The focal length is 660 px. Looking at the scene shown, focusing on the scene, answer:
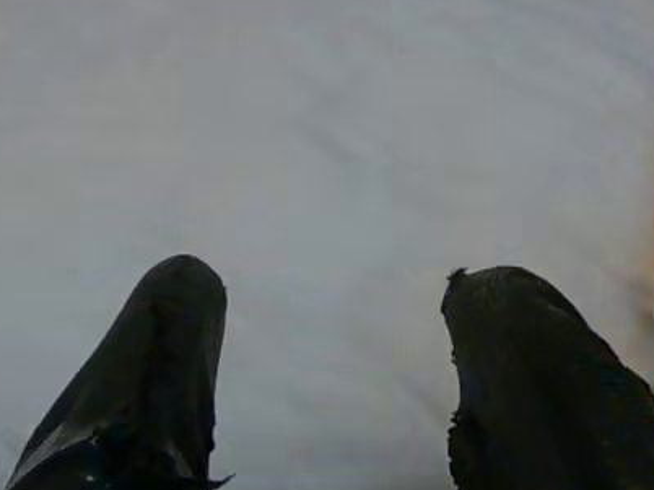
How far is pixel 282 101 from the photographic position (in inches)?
14.10

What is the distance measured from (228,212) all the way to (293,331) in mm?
71

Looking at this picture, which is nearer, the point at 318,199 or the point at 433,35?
the point at 318,199

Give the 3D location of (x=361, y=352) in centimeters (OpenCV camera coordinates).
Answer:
(1.4, 4.4, 26.8)

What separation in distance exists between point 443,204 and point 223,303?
21.0 cm

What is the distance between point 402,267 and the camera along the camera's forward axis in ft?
0.925

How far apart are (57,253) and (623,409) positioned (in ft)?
0.933

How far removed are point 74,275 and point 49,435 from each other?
0.804 ft

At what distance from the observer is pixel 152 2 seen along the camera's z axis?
17.52 inches

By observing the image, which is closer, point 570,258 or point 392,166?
point 570,258

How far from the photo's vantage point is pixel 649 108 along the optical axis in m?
0.293

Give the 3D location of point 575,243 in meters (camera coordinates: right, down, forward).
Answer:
(0.099, -0.001, 0.267)

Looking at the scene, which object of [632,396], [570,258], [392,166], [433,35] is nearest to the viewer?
[632,396]

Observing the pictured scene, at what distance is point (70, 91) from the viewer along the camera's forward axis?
383 millimetres

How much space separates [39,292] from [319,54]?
8.12 inches

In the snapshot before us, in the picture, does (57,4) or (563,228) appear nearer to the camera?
(563,228)

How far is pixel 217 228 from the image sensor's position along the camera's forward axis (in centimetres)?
30.5

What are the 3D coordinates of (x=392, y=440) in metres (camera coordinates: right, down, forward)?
(0.026, 0.077, 0.262)

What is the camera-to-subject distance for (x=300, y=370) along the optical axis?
0.267 m

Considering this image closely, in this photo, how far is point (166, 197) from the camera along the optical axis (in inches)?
12.59

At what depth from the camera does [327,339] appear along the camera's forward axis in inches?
10.66

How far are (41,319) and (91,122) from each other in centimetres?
12.9

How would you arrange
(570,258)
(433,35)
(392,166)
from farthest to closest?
(433,35) > (392,166) > (570,258)
